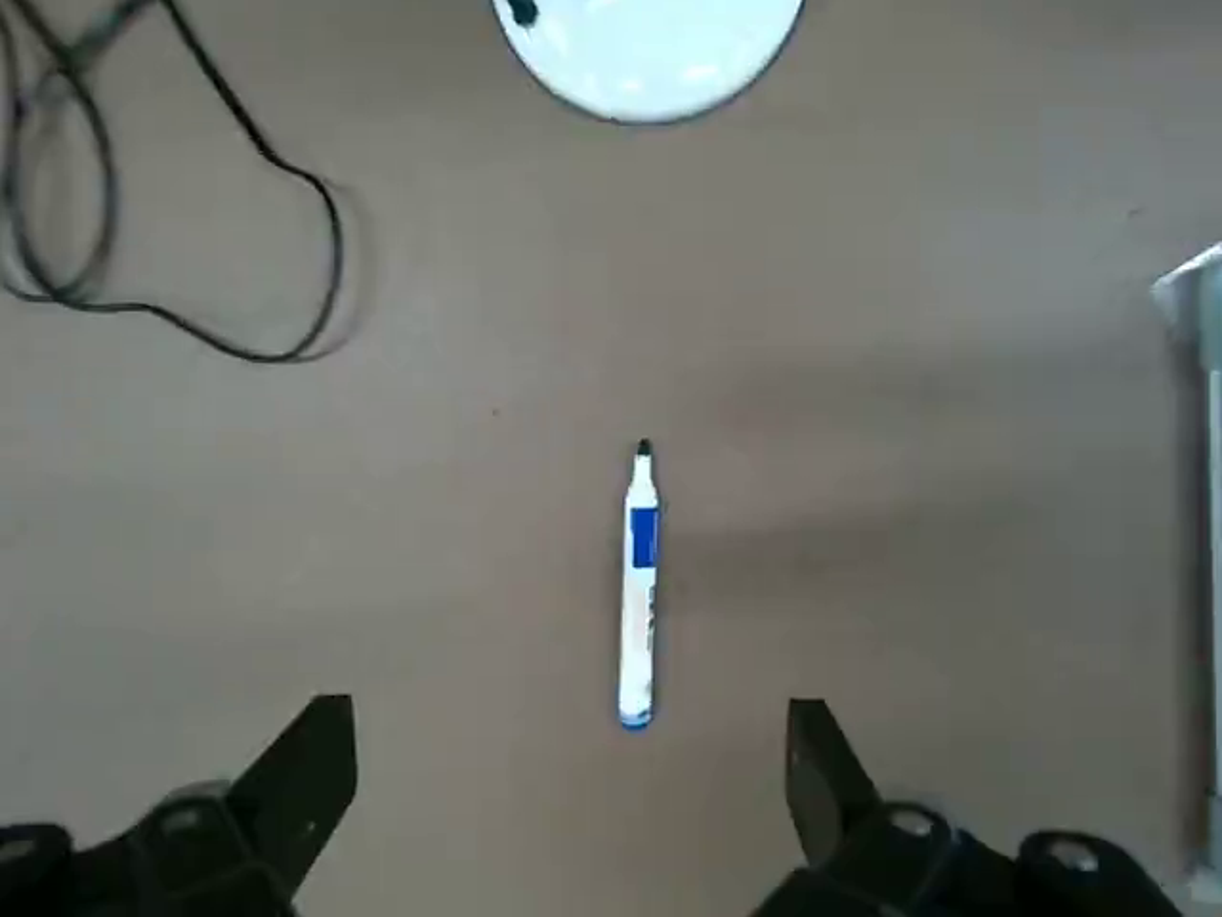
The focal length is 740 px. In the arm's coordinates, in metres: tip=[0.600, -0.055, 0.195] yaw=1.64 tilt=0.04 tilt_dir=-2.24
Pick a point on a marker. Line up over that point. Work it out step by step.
Marker: at (642, 511)
Where the gripper would land: (616, 535)
Offset right in the picture ≈ 0.013 m
Offset up in the picture ≈ 0.013 m
Picture right, in the arm's axes = (cos(yaw), sin(yaw)) = (cos(1.64), sin(1.64)) = (-0.069, 0.998)
Picture up, in the arm's axes = (-sin(yaw), cos(yaw)) = (-0.998, -0.069)
Move = offset right × picture right + offset up × picture up = 0.013 × (-0.069, 0.998) + 0.013 × (-0.998, -0.069) = (-0.014, 0.012) m
New position = tip + move = (0.600, -0.055) + (-0.014, 0.012) = (0.586, -0.043) m
Distance to move = √((-0.014)² + 0.012²) = 0.018 m
Lined up to begin with (within 0.02 m)? 0.018 < 0.02, so yes
